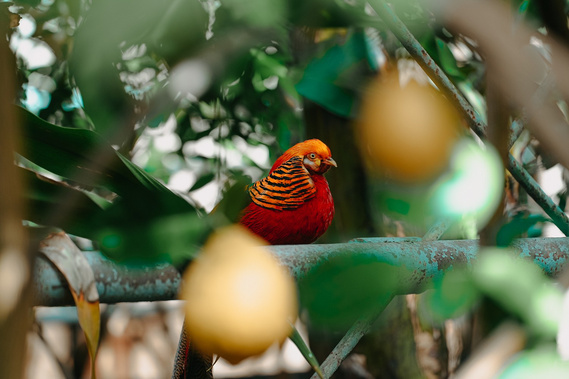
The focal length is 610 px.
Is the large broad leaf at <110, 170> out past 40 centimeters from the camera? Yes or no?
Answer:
Yes
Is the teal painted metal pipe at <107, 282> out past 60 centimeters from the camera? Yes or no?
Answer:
Yes
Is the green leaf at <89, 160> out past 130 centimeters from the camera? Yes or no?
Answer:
No
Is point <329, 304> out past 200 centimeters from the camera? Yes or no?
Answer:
No
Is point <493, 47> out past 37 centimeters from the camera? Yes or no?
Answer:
Yes
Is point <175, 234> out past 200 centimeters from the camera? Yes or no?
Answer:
No
